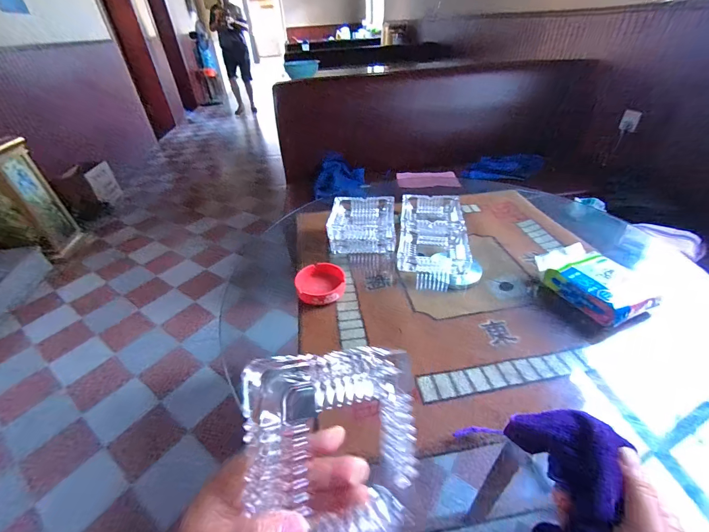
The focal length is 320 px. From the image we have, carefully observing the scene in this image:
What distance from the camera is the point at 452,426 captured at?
0.42m

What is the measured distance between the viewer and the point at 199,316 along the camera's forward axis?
1464 millimetres

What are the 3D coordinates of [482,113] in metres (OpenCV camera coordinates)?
(0.663, -0.791, 1.631)

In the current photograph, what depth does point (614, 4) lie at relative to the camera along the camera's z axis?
1501mm

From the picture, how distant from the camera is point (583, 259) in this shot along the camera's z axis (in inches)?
24.26

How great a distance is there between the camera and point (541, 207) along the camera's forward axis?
4.433 ft

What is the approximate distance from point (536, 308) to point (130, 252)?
89.77 inches

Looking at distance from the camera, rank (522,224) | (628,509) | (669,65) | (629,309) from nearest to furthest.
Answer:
(628,509) < (629,309) < (522,224) < (669,65)

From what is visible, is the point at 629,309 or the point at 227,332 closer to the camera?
the point at 629,309

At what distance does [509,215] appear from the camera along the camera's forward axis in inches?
34.23

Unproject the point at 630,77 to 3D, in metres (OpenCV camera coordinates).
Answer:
(1.277, -0.873, 1.458)

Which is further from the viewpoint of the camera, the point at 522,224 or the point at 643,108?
the point at 643,108

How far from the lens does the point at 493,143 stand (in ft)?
5.24

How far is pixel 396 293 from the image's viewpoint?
642 mm

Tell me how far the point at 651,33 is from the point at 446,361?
73.31 inches

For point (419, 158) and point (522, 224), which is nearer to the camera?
point (522, 224)

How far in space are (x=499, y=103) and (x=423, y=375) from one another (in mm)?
1634

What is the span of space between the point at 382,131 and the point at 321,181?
19.46 inches

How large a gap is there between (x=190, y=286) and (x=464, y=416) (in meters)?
1.53

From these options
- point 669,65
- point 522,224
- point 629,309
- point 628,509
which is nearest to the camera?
point 628,509

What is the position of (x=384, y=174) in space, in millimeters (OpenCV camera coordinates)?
(162, -502, 1727)

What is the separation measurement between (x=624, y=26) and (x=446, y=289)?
5.872ft

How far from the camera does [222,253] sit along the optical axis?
218.8cm
